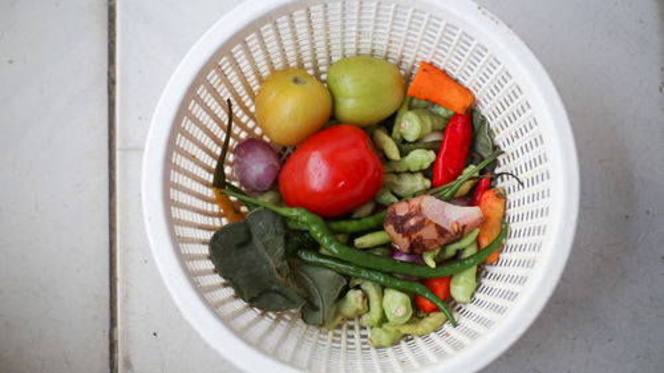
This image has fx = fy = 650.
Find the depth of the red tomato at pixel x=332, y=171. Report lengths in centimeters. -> 37.9 cm
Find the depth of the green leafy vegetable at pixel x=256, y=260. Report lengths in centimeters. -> 38.2 cm
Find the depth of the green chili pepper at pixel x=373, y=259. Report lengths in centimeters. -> 38.8 cm
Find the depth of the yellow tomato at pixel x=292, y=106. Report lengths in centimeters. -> 38.2 cm
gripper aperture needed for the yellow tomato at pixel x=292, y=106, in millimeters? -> 44 mm
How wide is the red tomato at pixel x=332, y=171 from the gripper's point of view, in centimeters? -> 5.0 cm
